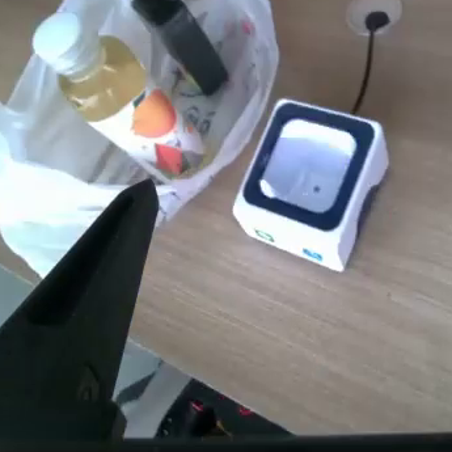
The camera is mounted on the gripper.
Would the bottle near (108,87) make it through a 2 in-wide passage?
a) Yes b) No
b) No
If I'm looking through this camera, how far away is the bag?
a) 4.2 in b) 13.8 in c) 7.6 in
b) 13.8 in
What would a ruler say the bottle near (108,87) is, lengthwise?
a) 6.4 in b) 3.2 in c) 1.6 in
a) 6.4 in
